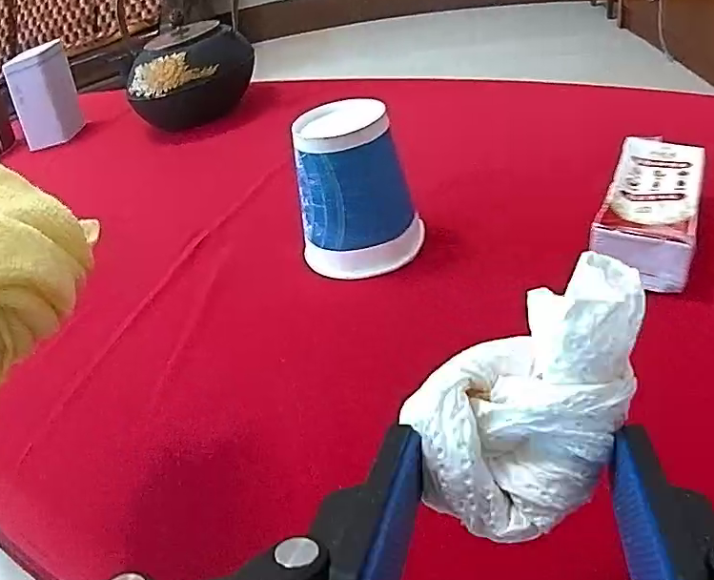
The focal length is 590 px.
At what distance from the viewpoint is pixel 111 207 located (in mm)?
490

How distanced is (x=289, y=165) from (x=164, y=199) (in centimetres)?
11.1

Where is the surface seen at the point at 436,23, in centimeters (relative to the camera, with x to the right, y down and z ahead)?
(30.3, -119.3, 242.4)

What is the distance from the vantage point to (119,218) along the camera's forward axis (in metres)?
0.467

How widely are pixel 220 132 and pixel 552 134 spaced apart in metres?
0.326

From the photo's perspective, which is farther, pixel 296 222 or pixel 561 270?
pixel 296 222

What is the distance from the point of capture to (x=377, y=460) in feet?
0.358

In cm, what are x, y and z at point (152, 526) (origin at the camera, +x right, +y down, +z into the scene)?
(-9.5, 10.0, 23.2)

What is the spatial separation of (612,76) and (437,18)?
1098 millimetres

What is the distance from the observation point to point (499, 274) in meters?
0.309

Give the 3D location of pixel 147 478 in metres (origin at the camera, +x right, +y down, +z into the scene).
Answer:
(-0.102, 0.085, 0.253)

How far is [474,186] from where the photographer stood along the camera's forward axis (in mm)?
386

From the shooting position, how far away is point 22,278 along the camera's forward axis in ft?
0.560

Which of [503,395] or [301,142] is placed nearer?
[503,395]

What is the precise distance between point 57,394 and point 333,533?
0.937ft

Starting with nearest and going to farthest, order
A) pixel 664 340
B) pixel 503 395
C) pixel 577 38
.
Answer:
pixel 503 395 < pixel 664 340 < pixel 577 38

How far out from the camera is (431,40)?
2200 millimetres

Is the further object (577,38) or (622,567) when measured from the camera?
(577,38)

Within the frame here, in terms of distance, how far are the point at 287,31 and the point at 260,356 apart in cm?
268.1

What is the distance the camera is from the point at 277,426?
260mm

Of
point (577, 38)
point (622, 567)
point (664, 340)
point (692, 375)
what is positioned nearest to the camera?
point (622, 567)

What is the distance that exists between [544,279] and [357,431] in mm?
130

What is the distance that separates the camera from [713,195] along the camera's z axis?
32.6 cm
